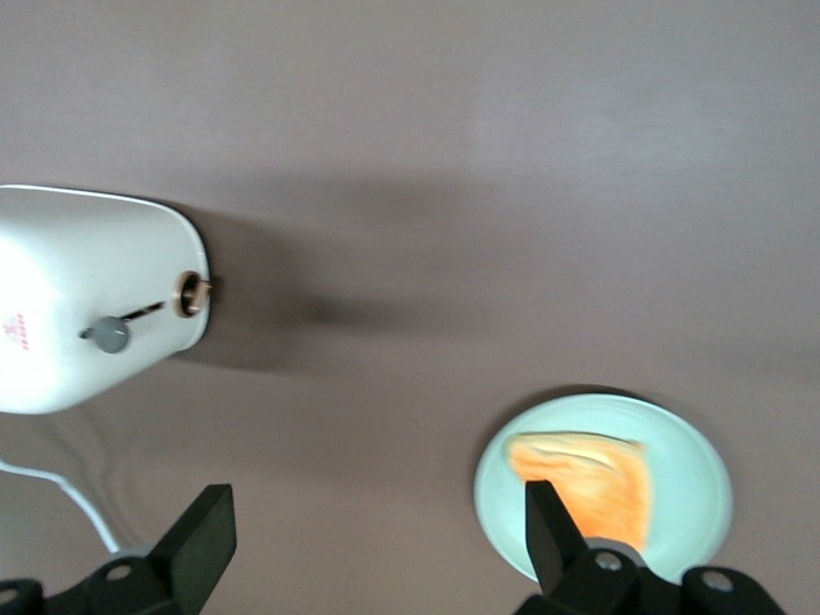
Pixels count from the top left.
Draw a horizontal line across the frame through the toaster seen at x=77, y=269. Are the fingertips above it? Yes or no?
No.
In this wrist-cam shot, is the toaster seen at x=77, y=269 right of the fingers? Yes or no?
No
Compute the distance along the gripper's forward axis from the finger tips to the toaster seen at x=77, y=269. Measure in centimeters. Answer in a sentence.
The approach depth from the fingertips to the toaster seen at x=77, y=269 is about 16.0 centimeters.
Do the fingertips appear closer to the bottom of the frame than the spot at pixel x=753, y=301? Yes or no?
Yes.
